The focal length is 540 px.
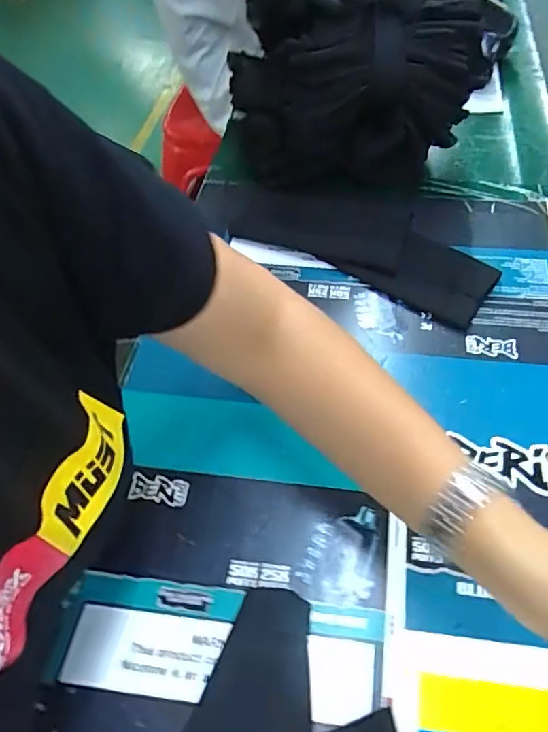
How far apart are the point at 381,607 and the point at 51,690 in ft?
0.650

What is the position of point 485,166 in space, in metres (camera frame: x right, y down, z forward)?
(0.236, -0.224, 0.566)

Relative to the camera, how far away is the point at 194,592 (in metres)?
0.365

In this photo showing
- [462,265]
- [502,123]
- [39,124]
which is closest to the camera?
[39,124]

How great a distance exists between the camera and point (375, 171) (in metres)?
0.521

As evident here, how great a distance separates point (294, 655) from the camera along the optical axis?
33.9cm

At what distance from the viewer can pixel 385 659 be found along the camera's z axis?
0.335m

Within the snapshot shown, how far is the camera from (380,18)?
42.9 cm

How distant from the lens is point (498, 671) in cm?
32.5

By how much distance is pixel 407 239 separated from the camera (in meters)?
0.493

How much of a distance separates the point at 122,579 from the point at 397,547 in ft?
0.593

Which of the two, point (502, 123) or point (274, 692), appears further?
point (502, 123)

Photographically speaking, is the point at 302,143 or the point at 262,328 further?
the point at 302,143

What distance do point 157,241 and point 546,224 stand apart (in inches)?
16.23

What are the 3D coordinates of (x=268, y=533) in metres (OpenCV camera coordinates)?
(-0.002, 0.112, 0.381)

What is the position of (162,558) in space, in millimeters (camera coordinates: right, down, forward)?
(-72, 125, 380)

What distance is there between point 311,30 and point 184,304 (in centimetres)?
30.2

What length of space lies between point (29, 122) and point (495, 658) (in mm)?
369

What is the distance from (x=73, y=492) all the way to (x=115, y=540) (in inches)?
5.51

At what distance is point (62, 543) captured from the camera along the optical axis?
0.261 metres

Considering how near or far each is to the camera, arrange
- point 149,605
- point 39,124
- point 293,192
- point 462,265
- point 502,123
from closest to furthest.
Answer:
point 39,124 < point 149,605 < point 462,265 < point 293,192 < point 502,123

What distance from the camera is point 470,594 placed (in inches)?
13.67

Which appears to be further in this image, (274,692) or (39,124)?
(274,692)
